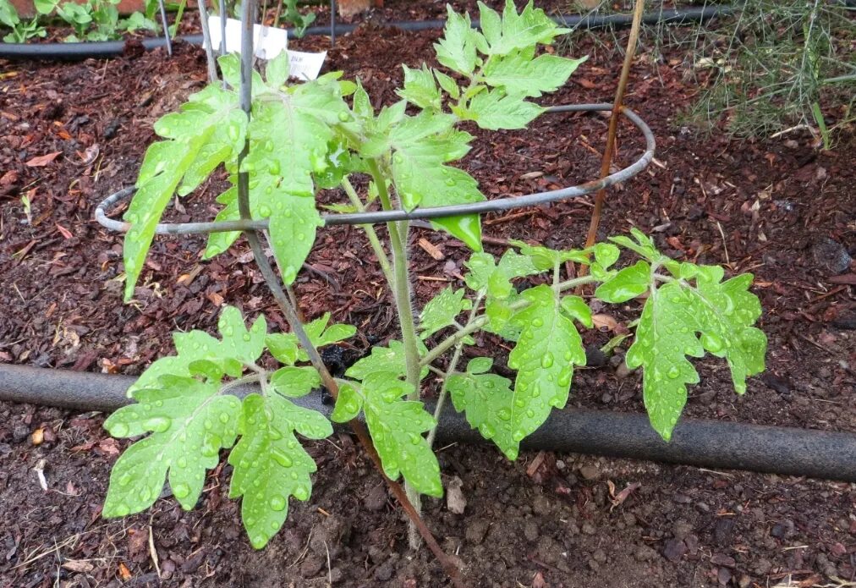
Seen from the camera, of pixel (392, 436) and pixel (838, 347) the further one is pixel (838, 347).
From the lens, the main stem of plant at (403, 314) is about 44.4 cm away.
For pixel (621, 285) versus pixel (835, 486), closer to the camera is pixel (621, 285).
